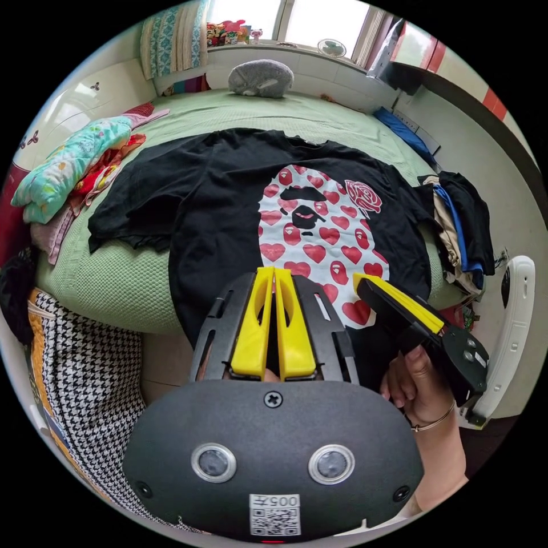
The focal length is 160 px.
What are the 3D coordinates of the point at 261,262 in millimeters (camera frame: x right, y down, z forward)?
(-29, -27, 289)

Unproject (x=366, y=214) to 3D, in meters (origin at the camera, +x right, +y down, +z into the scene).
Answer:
(0.234, -0.163, 0.363)

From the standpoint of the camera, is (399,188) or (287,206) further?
(399,188)

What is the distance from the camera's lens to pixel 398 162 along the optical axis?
517mm

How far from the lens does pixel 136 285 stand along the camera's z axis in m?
0.251

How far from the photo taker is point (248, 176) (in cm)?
34.2

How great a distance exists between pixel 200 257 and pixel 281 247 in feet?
0.501

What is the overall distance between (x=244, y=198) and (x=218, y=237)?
0.114 metres

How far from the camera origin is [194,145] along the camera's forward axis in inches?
13.01

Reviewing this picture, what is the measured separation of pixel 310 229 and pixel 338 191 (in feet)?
0.562

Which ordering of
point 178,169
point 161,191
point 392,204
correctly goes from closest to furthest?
point 161,191
point 178,169
point 392,204

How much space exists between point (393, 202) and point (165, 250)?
2.023ft

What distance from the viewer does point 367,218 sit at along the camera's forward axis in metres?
0.357

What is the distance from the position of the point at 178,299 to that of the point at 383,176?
2.289 feet

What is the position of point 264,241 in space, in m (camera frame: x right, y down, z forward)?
(-0.024, -0.069, 0.304)

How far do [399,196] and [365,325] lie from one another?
45.3 cm

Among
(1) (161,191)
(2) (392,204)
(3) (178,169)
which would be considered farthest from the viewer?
(2) (392,204)

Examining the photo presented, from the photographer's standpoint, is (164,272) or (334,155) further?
(334,155)

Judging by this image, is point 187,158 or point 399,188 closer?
point 187,158

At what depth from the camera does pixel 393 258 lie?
0.323m

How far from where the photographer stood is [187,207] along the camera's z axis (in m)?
0.275

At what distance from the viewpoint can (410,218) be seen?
36.2cm

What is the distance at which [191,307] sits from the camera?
0.254 metres
